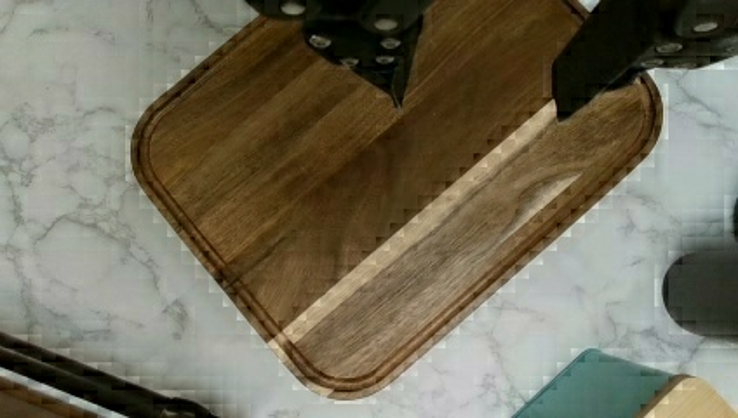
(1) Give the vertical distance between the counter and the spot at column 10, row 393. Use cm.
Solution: 2.0 centimetres
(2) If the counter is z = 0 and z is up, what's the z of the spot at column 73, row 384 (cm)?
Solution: 8.1 centimetres
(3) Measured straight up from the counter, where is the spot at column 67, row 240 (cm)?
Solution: 0.0 centimetres
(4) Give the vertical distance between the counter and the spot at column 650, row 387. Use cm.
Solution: 10.1 centimetres
